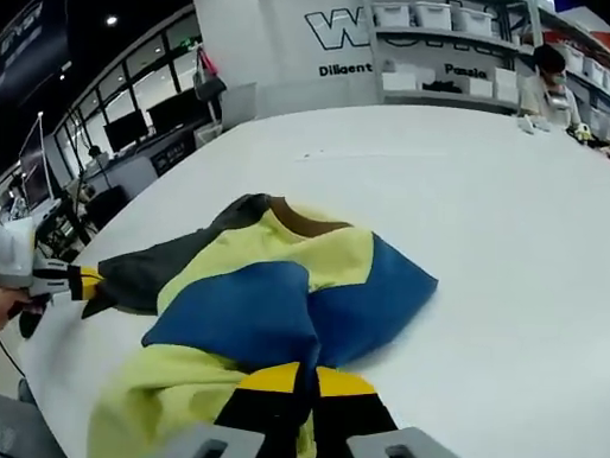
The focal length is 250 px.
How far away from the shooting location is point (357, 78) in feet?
7.238

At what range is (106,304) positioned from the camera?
239 millimetres

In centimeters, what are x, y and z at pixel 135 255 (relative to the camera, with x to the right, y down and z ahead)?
(-25.1, 3.4, 31.1)

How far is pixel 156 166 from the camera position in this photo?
1858mm

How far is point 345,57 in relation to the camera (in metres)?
2.093

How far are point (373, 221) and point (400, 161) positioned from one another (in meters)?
0.184

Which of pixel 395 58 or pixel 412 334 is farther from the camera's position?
pixel 395 58

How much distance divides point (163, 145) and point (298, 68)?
1541 millimetres

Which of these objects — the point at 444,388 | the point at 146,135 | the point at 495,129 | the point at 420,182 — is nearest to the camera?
the point at 444,388

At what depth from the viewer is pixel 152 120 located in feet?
10.114

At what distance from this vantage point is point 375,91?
2.241 metres

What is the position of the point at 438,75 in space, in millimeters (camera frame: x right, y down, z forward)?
(1332, -1593, 1930)

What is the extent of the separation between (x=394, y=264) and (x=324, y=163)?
30.4cm

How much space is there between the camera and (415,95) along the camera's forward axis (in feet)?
5.368

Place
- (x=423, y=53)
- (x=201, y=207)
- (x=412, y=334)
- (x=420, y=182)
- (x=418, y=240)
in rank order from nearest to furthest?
(x=412, y=334) < (x=418, y=240) < (x=420, y=182) < (x=201, y=207) < (x=423, y=53)

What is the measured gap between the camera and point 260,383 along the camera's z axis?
0.270 feet

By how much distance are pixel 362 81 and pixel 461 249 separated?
256.1 centimetres

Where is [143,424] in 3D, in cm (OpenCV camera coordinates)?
(-9.7, 11.2, 9.0)

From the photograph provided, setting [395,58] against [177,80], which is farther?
[177,80]

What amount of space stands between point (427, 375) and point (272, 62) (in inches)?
103.12

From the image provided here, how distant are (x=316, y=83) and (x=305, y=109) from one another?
5.50 inches

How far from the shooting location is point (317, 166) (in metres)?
0.435
